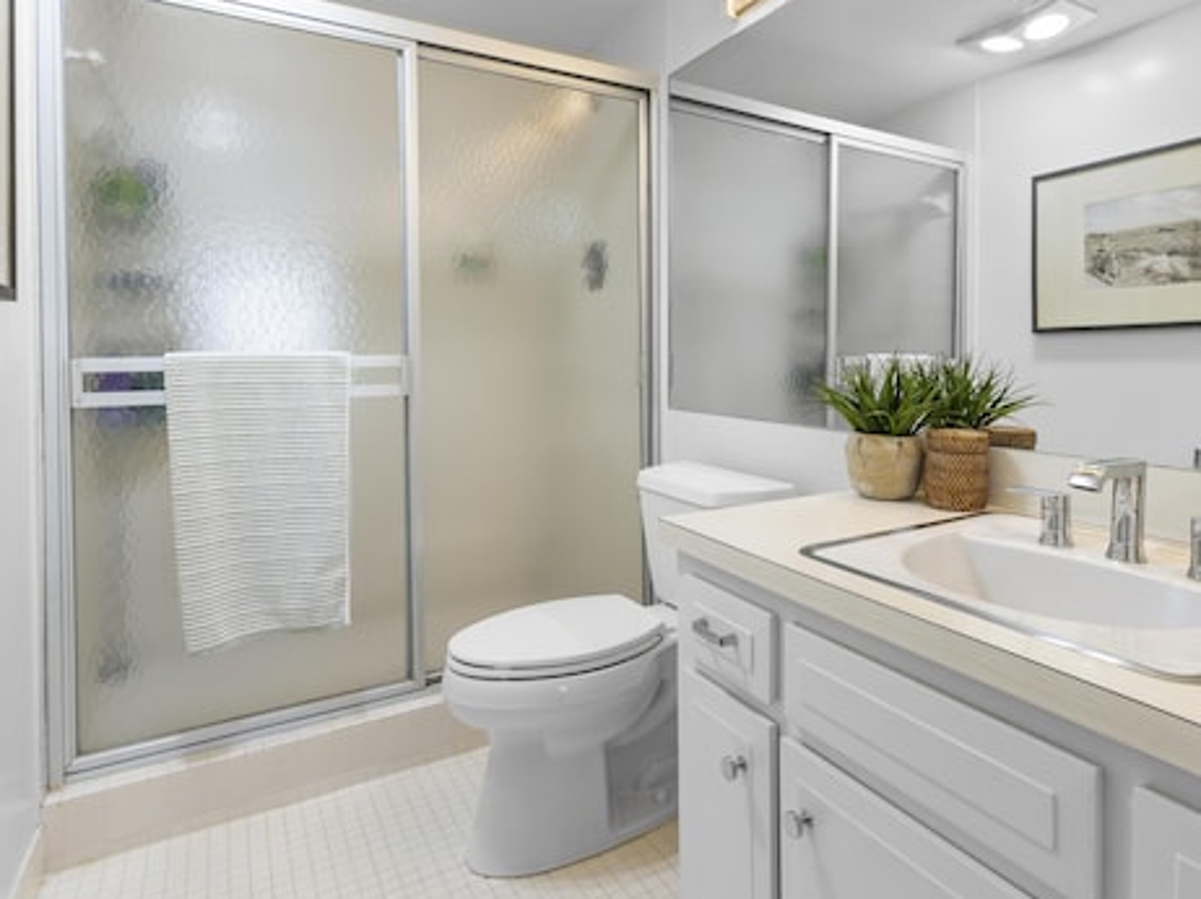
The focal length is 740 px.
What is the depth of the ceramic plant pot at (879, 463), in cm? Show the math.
Endpoints: (847, 467), (921, 467)
Real size ≈ 13.3 cm
Size in the image = 921 − 847 = 74 px
Distance = focal length × real size / size in the image = 740 × 13.3 / 74 = 133.0 cm
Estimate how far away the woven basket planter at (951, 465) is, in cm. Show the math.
Endpoints: (956, 428), (956, 512)
Real size ≈ 14.3 cm
Size in the image = 512 − 428 = 84 px
Distance = focal length × real size / size in the image = 740 × 14.3 / 84 = 126.0 cm
